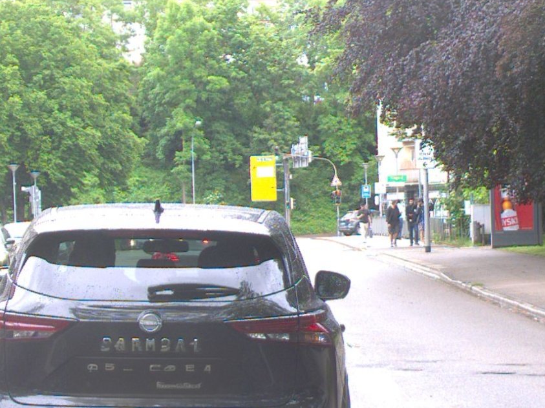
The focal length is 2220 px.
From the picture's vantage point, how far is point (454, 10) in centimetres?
5022

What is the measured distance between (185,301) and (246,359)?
367 mm

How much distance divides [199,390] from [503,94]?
37.4 metres

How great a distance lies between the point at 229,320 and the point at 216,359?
0.70 ft

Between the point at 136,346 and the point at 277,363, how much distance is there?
0.61m

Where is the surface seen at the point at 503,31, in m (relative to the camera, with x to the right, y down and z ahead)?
(4.80, -3.57, 46.15)

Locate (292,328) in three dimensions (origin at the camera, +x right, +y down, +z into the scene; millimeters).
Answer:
(86, 531, 9510)

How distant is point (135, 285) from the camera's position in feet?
31.1

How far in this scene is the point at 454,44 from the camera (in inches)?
1908

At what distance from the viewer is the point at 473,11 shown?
50.5 meters

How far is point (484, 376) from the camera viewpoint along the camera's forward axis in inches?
832

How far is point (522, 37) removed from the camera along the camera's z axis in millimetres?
45581

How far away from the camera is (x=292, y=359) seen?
9484 millimetres

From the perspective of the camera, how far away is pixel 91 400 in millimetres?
9454

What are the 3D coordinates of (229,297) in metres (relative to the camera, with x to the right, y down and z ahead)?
(-0.18, 0.40, 9.52)

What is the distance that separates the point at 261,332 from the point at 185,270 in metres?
0.43

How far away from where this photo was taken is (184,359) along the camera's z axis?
947 cm
